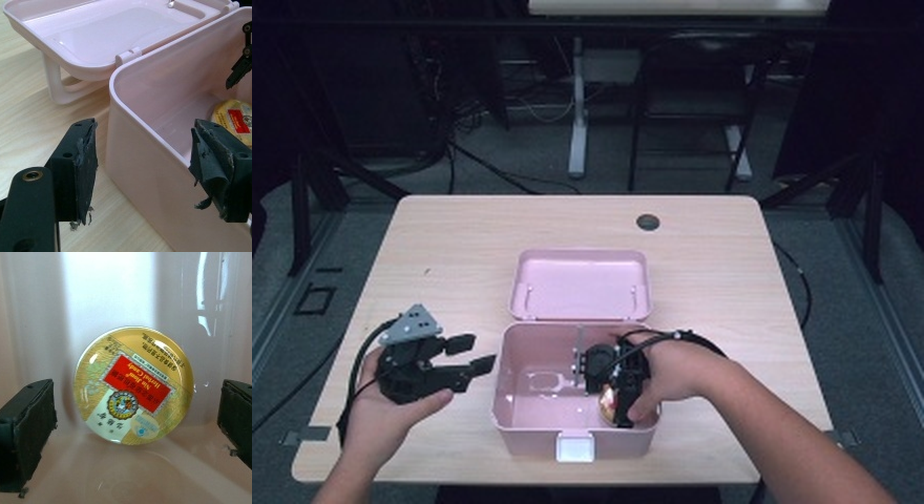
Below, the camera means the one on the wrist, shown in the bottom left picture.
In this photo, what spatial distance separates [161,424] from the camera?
135 millimetres

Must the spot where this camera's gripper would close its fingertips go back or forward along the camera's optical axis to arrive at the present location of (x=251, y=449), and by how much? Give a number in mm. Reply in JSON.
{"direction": "back", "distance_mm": 32}

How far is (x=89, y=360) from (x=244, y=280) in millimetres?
109

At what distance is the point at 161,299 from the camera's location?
145 mm

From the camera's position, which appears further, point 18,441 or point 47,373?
point 47,373

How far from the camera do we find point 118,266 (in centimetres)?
13.7

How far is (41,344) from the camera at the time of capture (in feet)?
0.470

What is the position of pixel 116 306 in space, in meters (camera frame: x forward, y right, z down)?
(0.143, -0.006, -0.045)

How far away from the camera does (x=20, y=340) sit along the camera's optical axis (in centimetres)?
14.1

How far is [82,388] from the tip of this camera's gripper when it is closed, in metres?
0.031

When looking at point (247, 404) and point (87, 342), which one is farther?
point (87, 342)

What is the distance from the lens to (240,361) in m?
0.158

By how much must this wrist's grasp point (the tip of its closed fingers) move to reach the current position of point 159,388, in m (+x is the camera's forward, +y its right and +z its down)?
(0.018, 0.015, 0.000)

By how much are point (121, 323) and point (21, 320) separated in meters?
0.062

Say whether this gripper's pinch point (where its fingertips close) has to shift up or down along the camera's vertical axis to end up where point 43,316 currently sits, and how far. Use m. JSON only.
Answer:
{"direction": "up", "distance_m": 0.045}

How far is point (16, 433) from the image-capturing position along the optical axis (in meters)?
0.064

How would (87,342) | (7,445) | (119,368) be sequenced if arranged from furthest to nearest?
(87,342)
(119,368)
(7,445)

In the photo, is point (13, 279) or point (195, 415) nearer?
point (13, 279)

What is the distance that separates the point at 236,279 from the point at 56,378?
131 millimetres

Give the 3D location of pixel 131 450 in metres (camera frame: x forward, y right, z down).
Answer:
(0.141, 0.003, 0.045)

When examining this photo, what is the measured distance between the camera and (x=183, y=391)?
5.24 inches

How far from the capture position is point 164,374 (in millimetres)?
129

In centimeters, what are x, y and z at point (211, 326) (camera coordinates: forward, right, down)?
(15.2, 5.6, -3.3)

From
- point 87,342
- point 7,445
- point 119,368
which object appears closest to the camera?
point 7,445

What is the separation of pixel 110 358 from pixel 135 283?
0.172 feet

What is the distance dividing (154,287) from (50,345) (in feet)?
0.245
